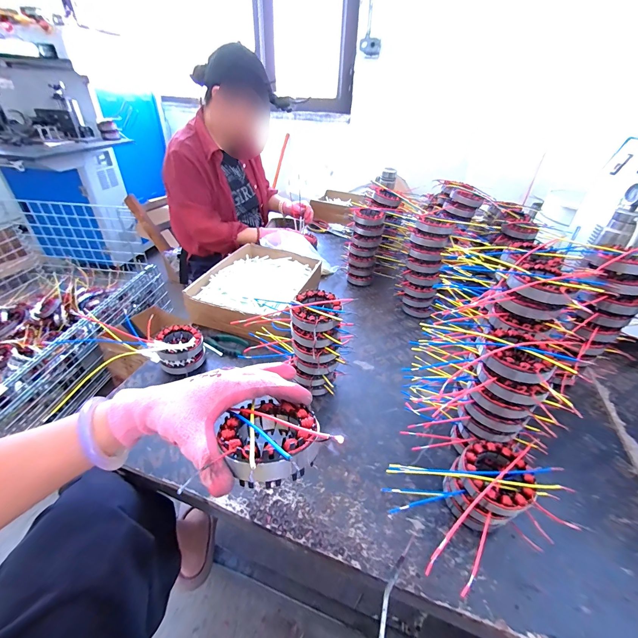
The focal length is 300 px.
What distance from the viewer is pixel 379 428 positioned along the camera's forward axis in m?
0.544

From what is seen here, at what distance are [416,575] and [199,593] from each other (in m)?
0.683

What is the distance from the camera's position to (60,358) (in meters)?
0.973

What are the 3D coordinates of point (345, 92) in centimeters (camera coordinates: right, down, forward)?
(15.1, -127.6, 170.5)

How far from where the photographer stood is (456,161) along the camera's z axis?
167.3cm

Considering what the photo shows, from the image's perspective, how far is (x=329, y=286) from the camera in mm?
915

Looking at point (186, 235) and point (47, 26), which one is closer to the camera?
point (186, 235)

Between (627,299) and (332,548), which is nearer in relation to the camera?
(332,548)

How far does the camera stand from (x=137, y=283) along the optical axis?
1.286 meters

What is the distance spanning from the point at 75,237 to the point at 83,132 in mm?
545

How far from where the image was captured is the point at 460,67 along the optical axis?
4.996 ft

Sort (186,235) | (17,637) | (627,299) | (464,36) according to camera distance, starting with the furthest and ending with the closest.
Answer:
(464,36) → (186,235) → (627,299) → (17,637)

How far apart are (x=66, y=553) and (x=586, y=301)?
819mm

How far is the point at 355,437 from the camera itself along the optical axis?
525 mm

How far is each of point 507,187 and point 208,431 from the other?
178.9cm

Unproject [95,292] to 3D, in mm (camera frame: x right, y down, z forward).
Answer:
(-985, -118, 1334)

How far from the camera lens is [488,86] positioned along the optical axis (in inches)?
59.33

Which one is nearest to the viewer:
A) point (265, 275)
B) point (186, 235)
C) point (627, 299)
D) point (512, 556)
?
point (512, 556)

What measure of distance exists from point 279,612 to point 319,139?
2151 millimetres

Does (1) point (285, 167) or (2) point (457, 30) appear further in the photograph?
(1) point (285, 167)

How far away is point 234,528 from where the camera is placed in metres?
0.865

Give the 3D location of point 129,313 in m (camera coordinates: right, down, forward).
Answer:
(-0.791, -0.023, 1.259)

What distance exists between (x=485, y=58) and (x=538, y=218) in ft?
3.183
